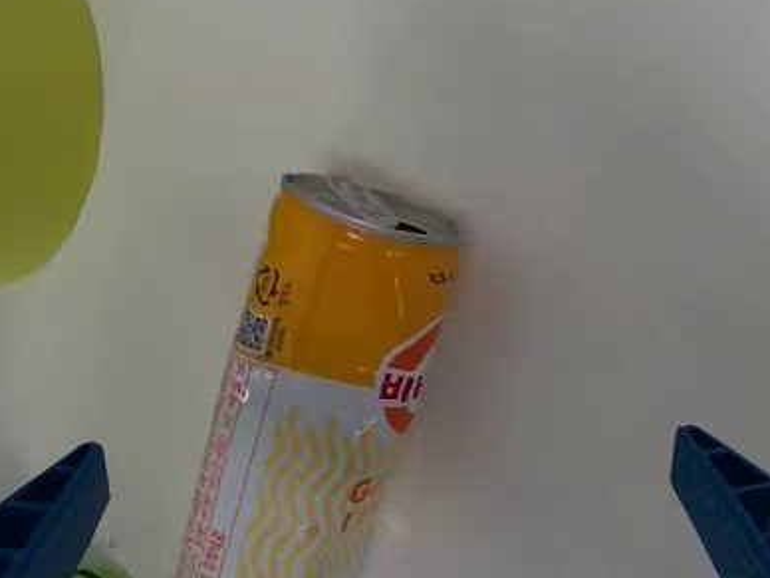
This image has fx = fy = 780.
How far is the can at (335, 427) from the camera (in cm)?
21.3
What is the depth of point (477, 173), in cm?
22.5
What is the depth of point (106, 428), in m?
0.314
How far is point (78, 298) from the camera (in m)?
0.322
